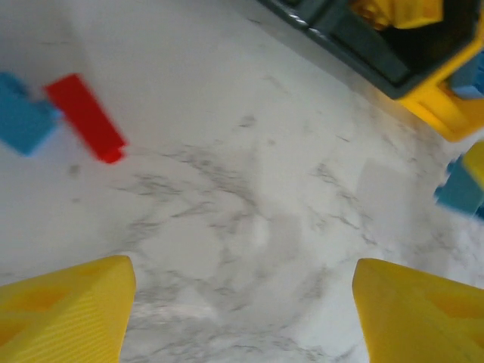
**If someone wants to set a spoon beside the small blue brick at (27, 121) on the side opposite the gripper, which side, right or left, in the camera's view should they use?**
Left

**Hand placement for shoving the small blue brick at (27, 121) toward the gripper: right or left side of it, from the camera's view?**
Left

**Would the part of the yellow bin at (456, 117) be in the half of this photo touching the neighbouring image if the neighbour went on the right?**
Yes

